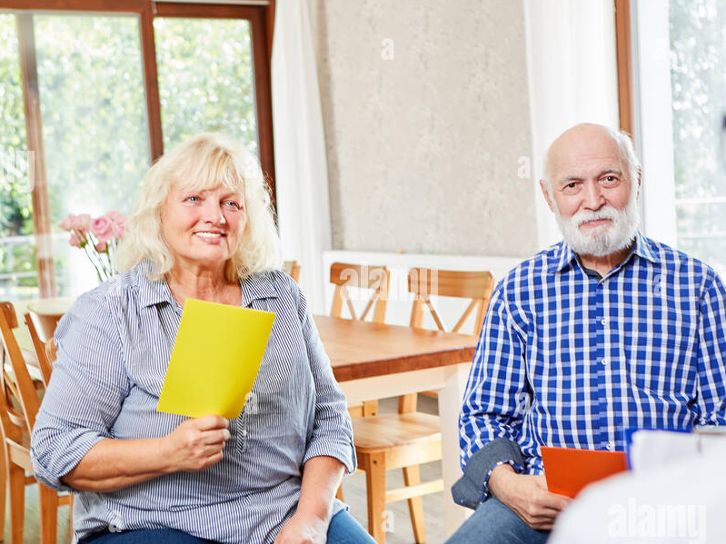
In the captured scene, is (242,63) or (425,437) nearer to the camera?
(425,437)

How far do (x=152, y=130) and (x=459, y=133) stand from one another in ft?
6.21

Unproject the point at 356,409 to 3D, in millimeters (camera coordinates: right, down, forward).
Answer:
(-25, 537, 3982)

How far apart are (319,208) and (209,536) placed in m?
4.54

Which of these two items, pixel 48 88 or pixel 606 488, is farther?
pixel 48 88

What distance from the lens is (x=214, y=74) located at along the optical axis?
6297 millimetres

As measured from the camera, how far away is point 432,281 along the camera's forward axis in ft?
11.2

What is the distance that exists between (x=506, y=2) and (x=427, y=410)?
6.66 ft

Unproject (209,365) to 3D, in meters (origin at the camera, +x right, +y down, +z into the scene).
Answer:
(-0.23, 0.14, 1.57)

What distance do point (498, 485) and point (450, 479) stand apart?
2.94 feet

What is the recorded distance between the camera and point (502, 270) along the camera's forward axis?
4.74 meters

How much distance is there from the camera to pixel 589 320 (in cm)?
198

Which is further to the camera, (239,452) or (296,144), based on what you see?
(296,144)

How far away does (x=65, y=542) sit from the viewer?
347 cm

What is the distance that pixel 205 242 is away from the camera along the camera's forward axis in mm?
1907

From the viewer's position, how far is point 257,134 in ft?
21.0

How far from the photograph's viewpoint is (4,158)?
5617 mm

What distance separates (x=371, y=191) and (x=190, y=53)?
4.54ft

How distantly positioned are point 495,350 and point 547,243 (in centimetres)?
227

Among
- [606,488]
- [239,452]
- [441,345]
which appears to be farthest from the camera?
[441,345]

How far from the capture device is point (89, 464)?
5.55 feet

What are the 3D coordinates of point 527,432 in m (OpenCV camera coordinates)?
(0.32, 0.32, 2.00)

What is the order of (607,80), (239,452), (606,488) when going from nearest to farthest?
1. (606,488)
2. (239,452)
3. (607,80)
